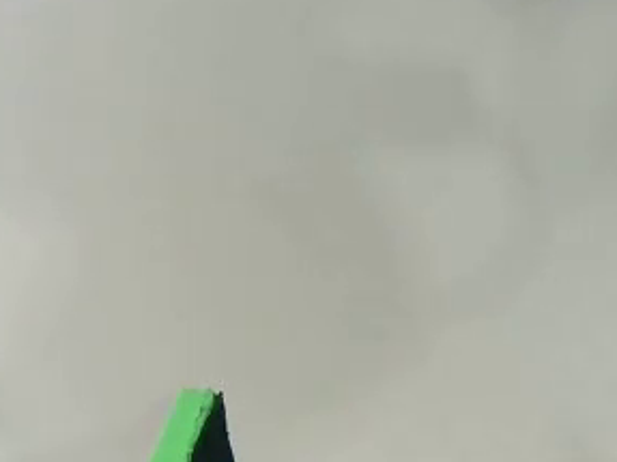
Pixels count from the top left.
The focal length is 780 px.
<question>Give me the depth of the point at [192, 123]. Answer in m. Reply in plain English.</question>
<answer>Looks like 0.305 m.</answer>
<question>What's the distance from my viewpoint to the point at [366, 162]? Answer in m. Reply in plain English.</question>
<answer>Maybe 0.298 m.</answer>
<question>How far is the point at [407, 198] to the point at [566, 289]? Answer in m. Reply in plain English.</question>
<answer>Close to 0.073 m.</answer>
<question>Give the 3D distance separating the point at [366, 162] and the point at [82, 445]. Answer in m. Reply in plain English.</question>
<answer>About 0.181 m apart.</answer>
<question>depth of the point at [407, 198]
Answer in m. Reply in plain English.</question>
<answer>0.298 m, roughly.</answer>
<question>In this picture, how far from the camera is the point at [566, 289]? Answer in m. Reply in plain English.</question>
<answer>It's roughly 0.296 m from the lens.</answer>
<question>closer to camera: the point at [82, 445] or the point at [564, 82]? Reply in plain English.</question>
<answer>I'd say the point at [564, 82].</answer>
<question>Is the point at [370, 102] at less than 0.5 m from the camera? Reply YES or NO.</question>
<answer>YES</answer>
